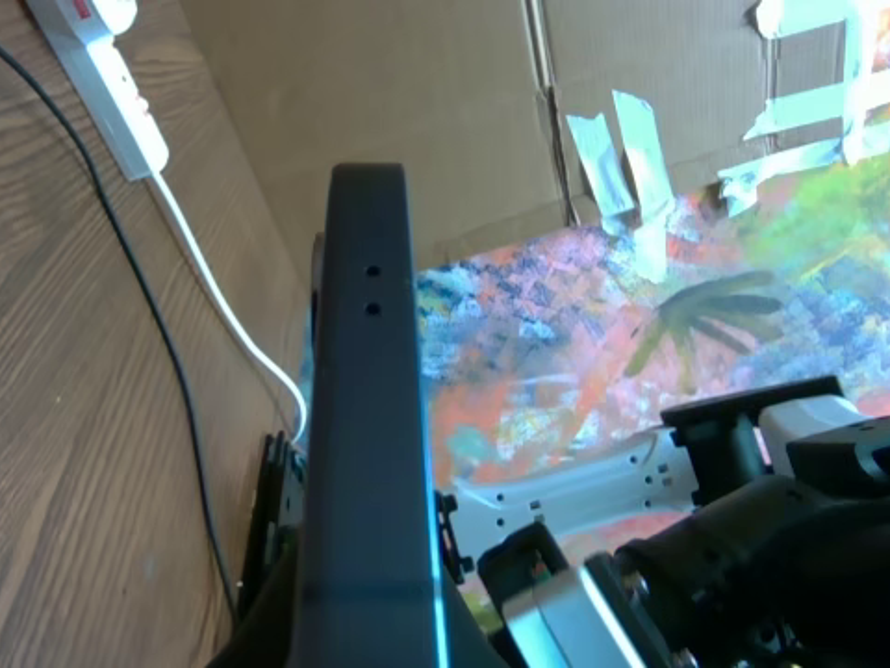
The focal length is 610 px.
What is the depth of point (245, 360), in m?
0.63
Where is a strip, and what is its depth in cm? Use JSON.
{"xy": [588, 128], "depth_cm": 88.4}
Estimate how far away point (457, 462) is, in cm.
123.6
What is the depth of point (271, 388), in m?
0.69
